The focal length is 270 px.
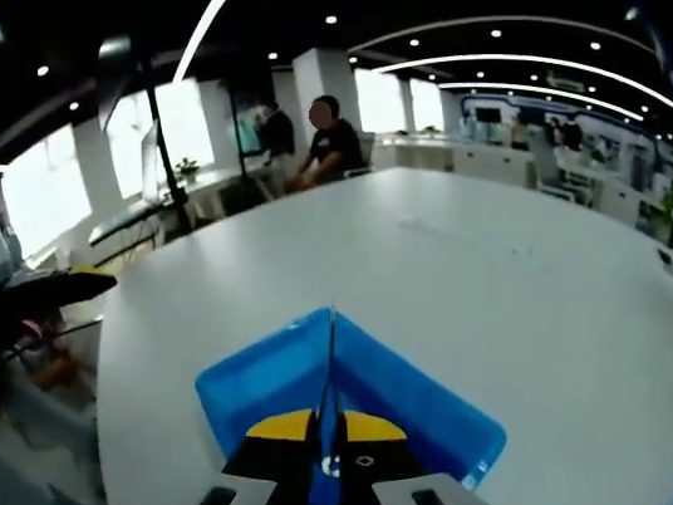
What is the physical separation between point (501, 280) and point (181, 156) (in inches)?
164.83

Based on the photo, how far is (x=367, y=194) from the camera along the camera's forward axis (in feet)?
2.485

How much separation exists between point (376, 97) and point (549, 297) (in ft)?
17.090

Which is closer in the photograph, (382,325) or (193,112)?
(382,325)

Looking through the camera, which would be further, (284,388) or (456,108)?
(456,108)

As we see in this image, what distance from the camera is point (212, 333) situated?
0.906ft

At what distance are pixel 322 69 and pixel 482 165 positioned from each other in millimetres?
2417

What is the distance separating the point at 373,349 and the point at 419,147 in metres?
3.078

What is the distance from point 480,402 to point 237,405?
192mm

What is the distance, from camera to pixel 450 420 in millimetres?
121

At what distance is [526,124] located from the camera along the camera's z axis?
3.315m

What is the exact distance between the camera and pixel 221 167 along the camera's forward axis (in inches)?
146.62

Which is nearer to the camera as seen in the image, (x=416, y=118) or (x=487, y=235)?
(x=487, y=235)

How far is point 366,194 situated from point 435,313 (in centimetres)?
54.6

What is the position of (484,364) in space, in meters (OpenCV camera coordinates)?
(0.132, 0.095, 0.193)

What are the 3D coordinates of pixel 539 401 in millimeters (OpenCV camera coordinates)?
(169, 114, 144)

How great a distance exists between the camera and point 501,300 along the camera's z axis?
26.5cm

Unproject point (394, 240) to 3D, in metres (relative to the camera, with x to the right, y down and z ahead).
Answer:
(0.099, -0.021, 0.443)

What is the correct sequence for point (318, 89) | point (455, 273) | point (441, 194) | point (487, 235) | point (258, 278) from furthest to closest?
point (318, 89)
point (441, 194)
point (487, 235)
point (258, 278)
point (455, 273)

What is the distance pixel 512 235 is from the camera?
418 millimetres

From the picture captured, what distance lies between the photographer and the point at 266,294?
340 millimetres

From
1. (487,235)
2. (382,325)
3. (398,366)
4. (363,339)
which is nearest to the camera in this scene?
(398,366)

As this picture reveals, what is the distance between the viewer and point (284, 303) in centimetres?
31.7
